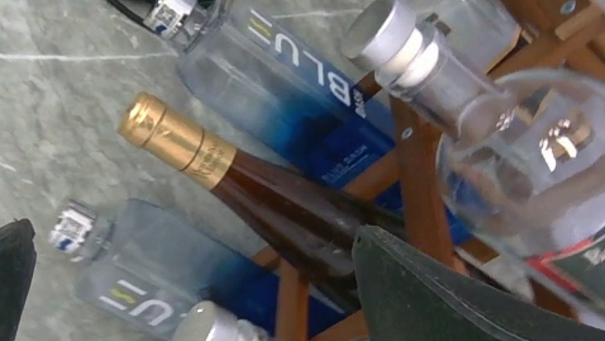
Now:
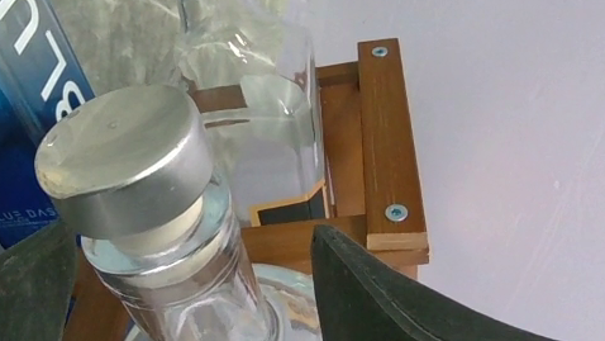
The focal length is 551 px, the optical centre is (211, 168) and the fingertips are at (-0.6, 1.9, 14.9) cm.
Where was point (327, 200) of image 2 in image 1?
[527, 36]
